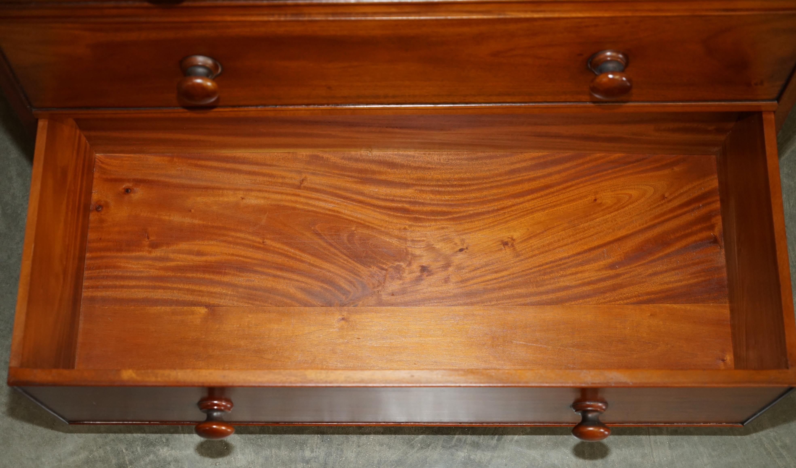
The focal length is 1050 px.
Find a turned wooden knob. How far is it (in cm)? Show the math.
Location: (609, 75)
Edges: (606, 50), (613, 99)
Span in the image = sqrt((613 - 606)**2 + (99 - 50)**2) = 49 px
Physical span ~ 5.9 cm
Depth = focal length * physical span / span in the image = 1050 * 5.9 / 49 = 126.4 cm
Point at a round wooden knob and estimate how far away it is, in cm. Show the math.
Location: (198, 80)
Edges: (194, 105), (202, 55)
Span in the image = sqrt((202 - 194)**2 + (105 - 55)**2) = 51 px
Physical span ~ 6.1 cm
Depth = focal length * physical span / span in the image = 1050 * 6.1 / 51 = 125.6 cm
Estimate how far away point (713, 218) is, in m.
1.490
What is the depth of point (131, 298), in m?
1.471
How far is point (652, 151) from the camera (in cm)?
150.8
